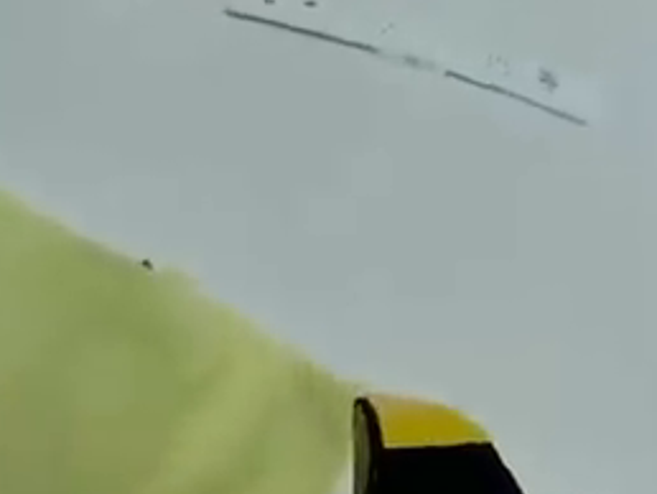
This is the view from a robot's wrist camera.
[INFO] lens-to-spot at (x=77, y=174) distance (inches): 11
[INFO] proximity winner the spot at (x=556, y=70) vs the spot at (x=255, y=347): spot at (x=255, y=347)
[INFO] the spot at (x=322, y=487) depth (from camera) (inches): 8
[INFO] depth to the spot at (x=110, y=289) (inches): 9
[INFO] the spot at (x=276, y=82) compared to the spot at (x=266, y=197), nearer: spot at (x=266, y=197)
